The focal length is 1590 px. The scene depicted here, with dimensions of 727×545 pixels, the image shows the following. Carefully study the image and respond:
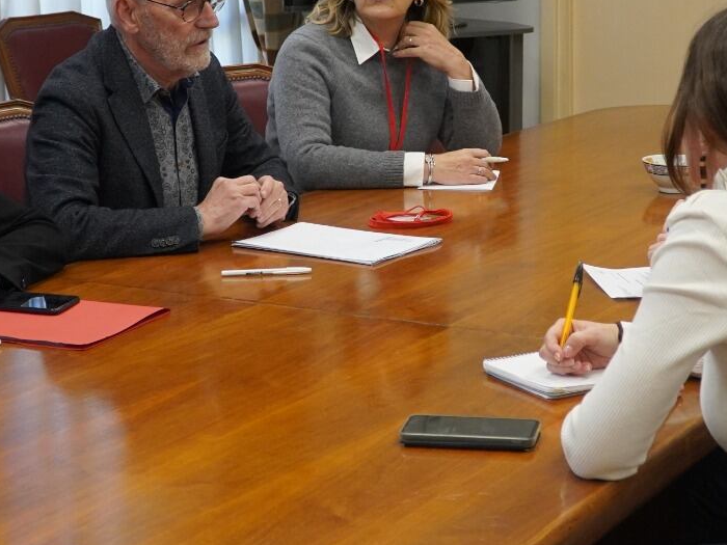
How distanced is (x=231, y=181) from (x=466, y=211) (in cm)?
53

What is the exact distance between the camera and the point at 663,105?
17.3 feet

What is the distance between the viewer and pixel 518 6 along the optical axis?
250 inches

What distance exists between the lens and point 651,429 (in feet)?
5.59

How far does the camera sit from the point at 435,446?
72.5 inches

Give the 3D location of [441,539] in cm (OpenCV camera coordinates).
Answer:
(8, 26, 159)

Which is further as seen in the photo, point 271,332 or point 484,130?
point 484,130

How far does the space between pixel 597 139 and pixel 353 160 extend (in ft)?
3.20

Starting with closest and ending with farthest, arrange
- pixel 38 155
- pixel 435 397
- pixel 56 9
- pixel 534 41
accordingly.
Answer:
pixel 435 397
pixel 38 155
pixel 56 9
pixel 534 41

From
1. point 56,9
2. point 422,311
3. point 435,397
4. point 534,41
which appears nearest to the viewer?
point 435,397

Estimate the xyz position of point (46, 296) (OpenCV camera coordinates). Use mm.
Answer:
(-486, 35, 2482)

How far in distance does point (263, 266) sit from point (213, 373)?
634 mm

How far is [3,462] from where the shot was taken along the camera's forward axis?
183 centimetres

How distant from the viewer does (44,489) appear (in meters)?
1.74

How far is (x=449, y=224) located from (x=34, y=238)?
810mm

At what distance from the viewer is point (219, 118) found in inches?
129

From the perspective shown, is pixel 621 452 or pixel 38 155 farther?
pixel 38 155

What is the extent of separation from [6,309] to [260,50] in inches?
149

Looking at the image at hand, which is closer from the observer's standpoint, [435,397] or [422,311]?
[435,397]

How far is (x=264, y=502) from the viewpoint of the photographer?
1.68 m

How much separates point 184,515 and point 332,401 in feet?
1.30

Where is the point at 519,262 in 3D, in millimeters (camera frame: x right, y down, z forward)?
(271, -18, 2742)

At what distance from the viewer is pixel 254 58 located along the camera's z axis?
614 cm
